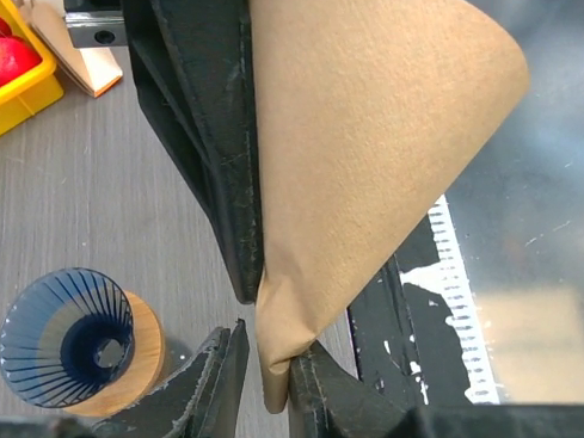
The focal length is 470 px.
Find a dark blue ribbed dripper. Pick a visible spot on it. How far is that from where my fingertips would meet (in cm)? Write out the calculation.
Where the fingertips would meet: pixel (263, 340), depth: about 14.9 cm
Dark blue ribbed dripper: pixel (65, 343), depth: about 35.6 cm
Forward = object depth - fingertip depth = 35.6 - 14.9 = 20.7 cm
Right of the fingertips: about -15.6 cm
Down from the fingertips: about 2.8 cm
Distance = sqrt(forward^2 + right^2 + down^2) = sqrt(20.7^2 + (-15.6)^2 + 2.8^2) = 26.1 cm
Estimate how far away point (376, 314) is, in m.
0.492
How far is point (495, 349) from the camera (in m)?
0.469
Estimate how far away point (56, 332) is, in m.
0.350
